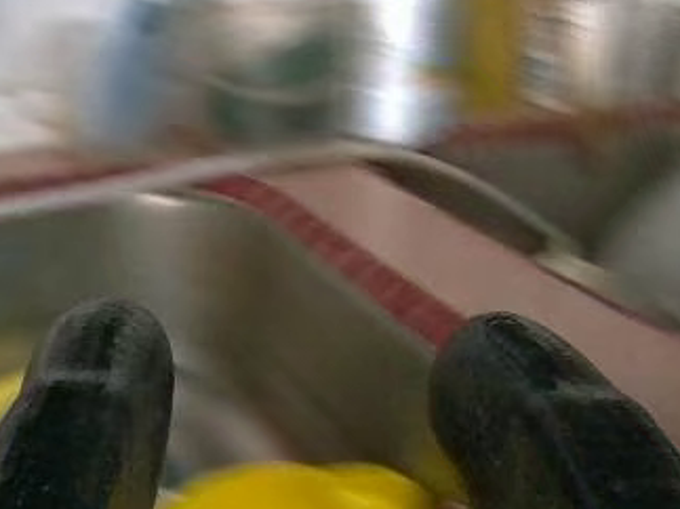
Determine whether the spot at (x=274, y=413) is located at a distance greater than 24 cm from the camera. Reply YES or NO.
YES
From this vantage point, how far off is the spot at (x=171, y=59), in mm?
about 500 mm
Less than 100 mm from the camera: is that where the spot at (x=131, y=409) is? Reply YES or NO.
YES
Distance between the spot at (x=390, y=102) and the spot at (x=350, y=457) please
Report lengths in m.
about 0.246 m
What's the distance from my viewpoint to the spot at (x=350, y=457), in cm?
about 41.4 cm
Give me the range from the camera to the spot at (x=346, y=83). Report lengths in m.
about 0.525 m
